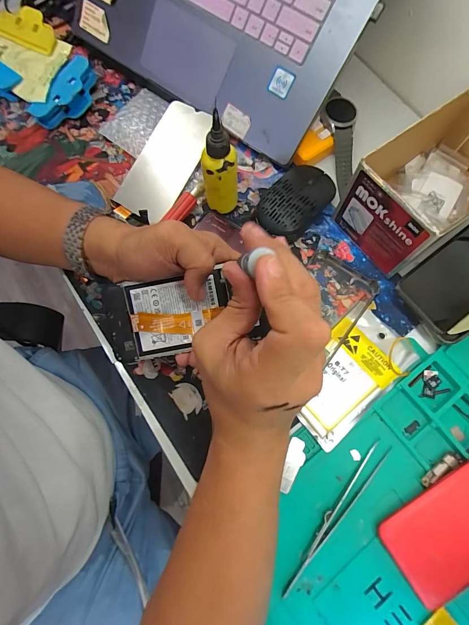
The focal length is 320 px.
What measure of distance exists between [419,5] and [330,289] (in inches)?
12.00

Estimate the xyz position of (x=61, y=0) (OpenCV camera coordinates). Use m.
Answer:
(-0.266, -0.480, 0.489)

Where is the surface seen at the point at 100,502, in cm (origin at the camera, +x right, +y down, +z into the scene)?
(-16.6, 23.5, 39.5)

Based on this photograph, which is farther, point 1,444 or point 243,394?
point 1,444

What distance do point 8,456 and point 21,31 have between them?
1.763 feet

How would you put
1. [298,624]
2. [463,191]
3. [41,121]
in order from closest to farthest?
[298,624] < [463,191] < [41,121]

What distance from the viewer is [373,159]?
29.0cm

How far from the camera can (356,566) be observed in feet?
0.920

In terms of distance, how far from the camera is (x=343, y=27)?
313mm

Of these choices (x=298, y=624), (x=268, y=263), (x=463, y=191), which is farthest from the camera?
(x=463, y=191)

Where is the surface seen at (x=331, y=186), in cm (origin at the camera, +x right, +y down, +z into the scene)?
(11.5, -14.9, 37.4)

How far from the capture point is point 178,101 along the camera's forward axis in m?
0.400

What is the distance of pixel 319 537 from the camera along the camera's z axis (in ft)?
0.915

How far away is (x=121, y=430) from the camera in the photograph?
19.47 inches

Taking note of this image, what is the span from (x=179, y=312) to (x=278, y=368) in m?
0.150

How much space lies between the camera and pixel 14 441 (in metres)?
0.298

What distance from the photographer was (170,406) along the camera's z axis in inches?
12.62

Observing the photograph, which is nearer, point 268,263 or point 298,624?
point 268,263

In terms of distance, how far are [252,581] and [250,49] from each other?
0.505 metres

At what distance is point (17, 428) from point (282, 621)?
29.4 centimetres

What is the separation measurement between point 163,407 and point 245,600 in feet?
0.541

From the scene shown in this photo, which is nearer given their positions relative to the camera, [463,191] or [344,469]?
[344,469]

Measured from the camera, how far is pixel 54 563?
31.6cm
